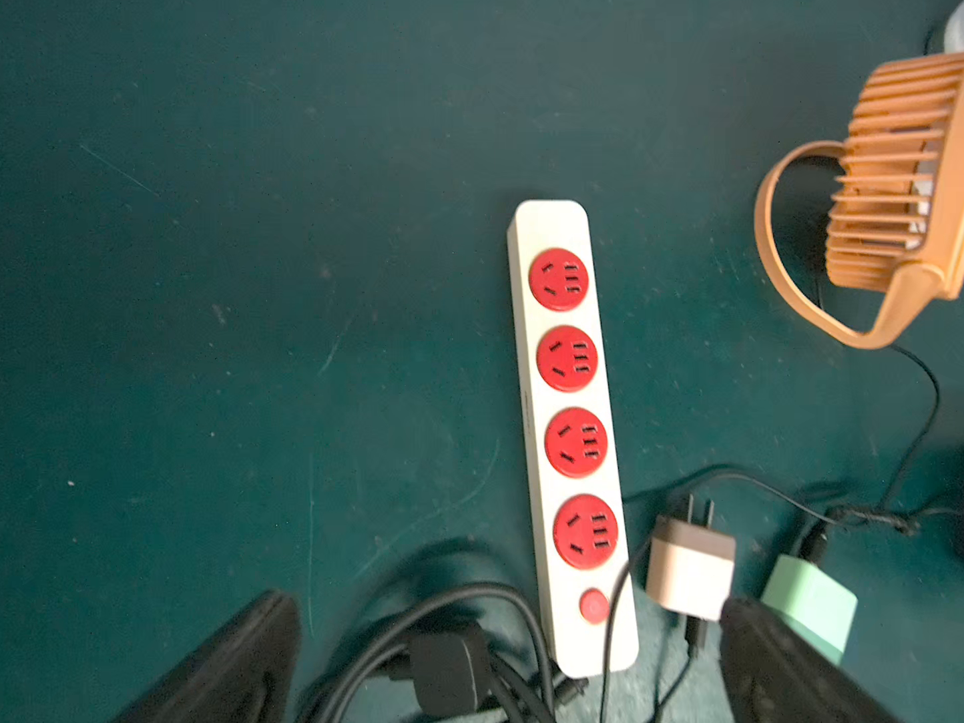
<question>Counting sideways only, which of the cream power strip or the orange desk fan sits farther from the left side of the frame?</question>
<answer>the orange desk fan</answer>
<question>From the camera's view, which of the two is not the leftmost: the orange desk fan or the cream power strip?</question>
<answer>the orange desk fan</answer>
